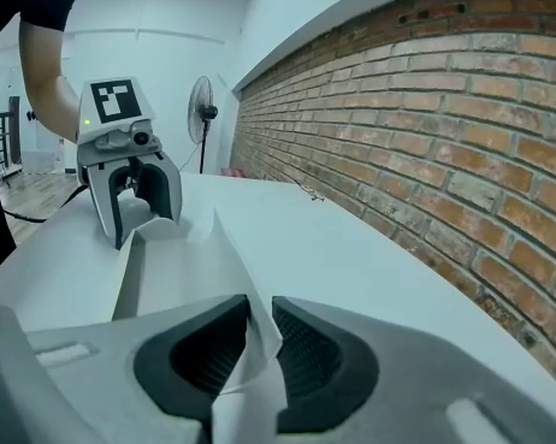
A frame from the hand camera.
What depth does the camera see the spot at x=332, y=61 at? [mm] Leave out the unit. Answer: 614
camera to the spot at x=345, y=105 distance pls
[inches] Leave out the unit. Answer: 23.1
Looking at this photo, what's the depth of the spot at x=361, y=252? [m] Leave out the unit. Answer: 0.298
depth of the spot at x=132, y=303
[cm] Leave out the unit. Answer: 12.2
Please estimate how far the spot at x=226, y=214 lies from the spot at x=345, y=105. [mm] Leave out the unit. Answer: 617
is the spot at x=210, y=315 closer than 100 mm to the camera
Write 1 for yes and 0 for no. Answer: 1
